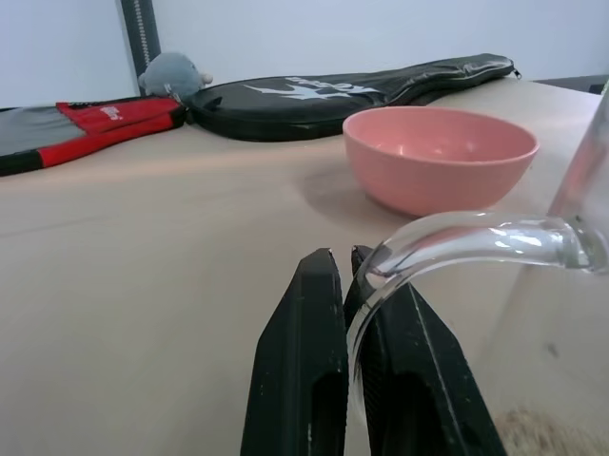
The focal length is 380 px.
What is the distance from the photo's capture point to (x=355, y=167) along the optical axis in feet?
0.809

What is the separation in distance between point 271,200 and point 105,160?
0.191m

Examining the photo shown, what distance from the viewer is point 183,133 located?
0.435 m

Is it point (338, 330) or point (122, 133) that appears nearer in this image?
point (338, 330)

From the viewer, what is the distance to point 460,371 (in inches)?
2.38

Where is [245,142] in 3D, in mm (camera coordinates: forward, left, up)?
(406, 64, 94)

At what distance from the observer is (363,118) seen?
294mm

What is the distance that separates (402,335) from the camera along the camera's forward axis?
0.064 m

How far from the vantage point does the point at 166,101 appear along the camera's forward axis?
46.3 centimetres

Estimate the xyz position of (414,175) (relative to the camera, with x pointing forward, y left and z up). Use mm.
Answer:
(215, -62, 31)

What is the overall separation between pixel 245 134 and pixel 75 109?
0.217 meters

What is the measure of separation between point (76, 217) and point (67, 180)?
79 millimetres

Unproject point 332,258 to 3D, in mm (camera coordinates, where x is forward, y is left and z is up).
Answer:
(84, -6, -7)

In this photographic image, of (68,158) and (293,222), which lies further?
(68,158)

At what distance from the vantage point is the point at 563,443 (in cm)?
12.6

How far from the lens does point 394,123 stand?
1.017 feet

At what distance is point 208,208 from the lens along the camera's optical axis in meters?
0.278

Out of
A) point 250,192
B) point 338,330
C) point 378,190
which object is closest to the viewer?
point 338,330

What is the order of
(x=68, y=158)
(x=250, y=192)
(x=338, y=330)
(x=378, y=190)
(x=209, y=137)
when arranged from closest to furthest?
1. (x=338, y=330)
2. (x=378, y=190)
3. (x=250, y=192)
4. (x=68, y=158)
5. (x=209, y=137)

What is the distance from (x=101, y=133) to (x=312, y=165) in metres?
0.226

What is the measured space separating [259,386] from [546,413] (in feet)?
0.422

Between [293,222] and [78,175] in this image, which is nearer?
[293,222]

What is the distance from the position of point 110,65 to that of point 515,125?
748 millimetres
